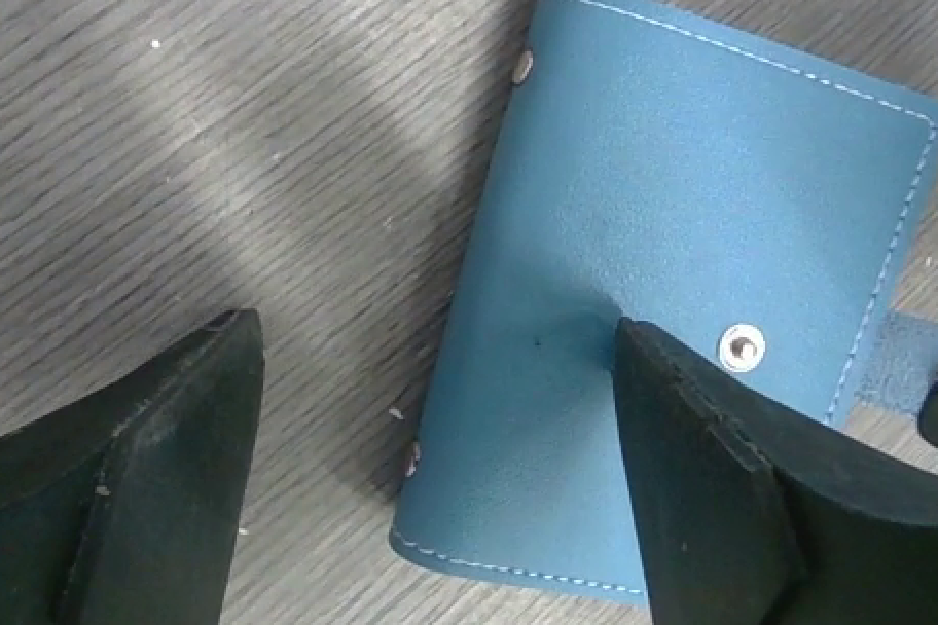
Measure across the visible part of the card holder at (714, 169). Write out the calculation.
Real span ≈ 7.7 cm
Edges: (464, 263), (862, 377)
Apparent span = sqrt((862 - 464)^2 + (377 - 263)^2) = 414 px
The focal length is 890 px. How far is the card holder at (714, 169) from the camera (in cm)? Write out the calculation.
Depth = focal length * real span / apparent span = 890 * 7.7 / 414 = 16.6 cm
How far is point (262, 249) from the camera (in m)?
0.151
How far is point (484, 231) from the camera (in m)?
0.156
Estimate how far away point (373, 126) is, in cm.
15.5
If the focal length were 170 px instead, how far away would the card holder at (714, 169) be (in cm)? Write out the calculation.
Depth = focal length * real span / apparent span = 170 * 7.7 / 414 = 3.2 cm
